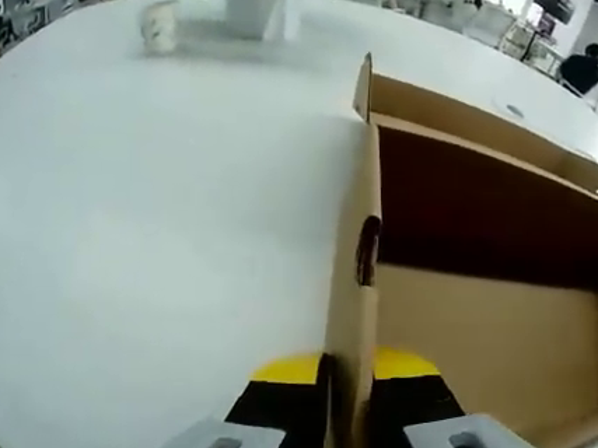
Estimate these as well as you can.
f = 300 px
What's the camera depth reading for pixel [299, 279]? 18.5 cm
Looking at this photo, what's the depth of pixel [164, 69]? 35.0 cm
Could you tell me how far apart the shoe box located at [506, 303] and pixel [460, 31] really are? 273.2 cm
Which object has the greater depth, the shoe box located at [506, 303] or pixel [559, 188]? the shoe box located at [506, 303]
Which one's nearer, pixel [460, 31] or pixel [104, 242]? pixel [104, 242]
